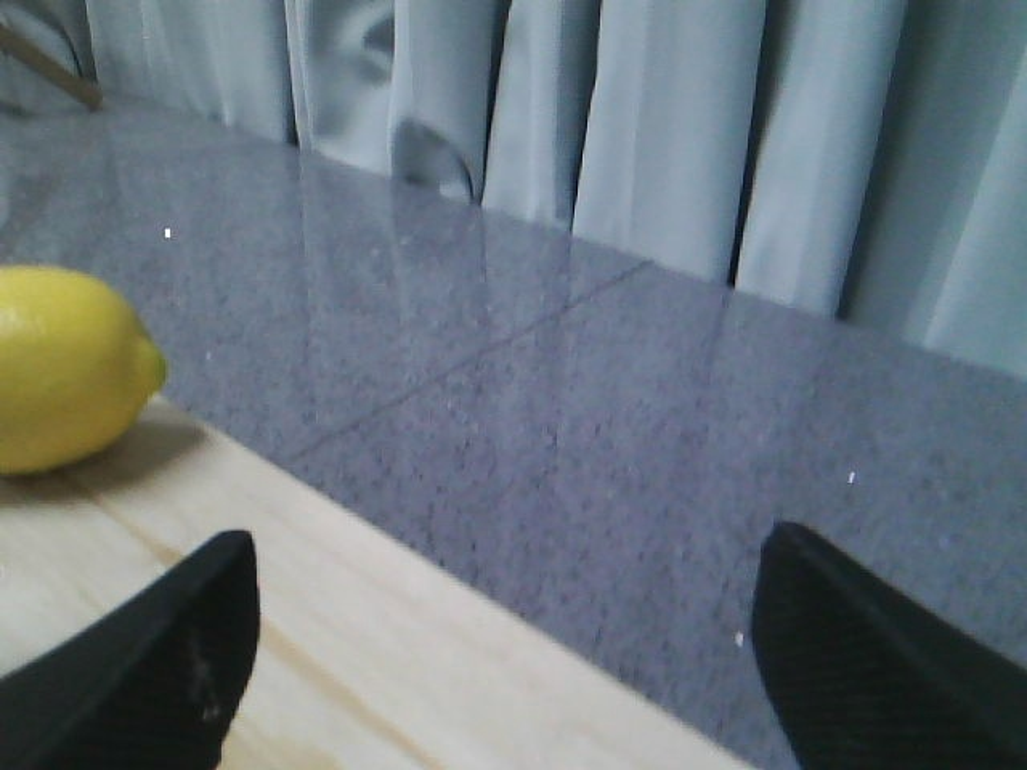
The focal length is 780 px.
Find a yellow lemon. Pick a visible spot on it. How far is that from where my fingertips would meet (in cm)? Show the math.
Where the fingertips would meet: at (524, 581), depth ~ 11.7 cm
Yellow lemon: at (81, 360), depth ~ 24.1 cm
Forward = object depth - fingertip depth = 24.1 - 11.7 = 12.4 cm
Right of the fingertips ~ -13.4 cm
Down from the fingertips ~ -3.4 cm
Distance = sqrt(forward**2 + right**2 + down**2) = sqrt(12.4**2 + (-13.4)**2 + (-3.4)**2) = 18.6 cm
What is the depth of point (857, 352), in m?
0.429
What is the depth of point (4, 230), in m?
0.499
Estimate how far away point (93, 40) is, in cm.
84.9
